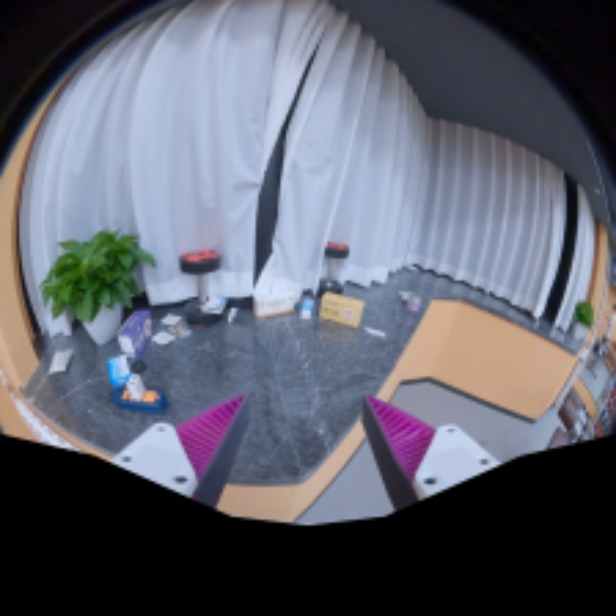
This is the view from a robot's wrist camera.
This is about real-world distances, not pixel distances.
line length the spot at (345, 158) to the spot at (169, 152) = 723 millimeters
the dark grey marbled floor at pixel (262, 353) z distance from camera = 787 millimeters
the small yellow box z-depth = 1013 millimeters
